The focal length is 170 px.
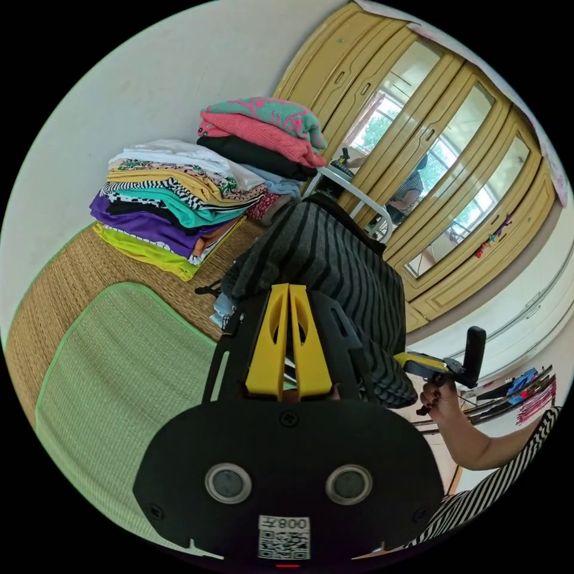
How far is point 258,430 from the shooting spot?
0.044m

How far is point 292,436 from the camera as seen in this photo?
0.140ft

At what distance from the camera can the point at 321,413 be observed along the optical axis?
4.9 cm

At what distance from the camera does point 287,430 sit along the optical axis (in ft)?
0.145
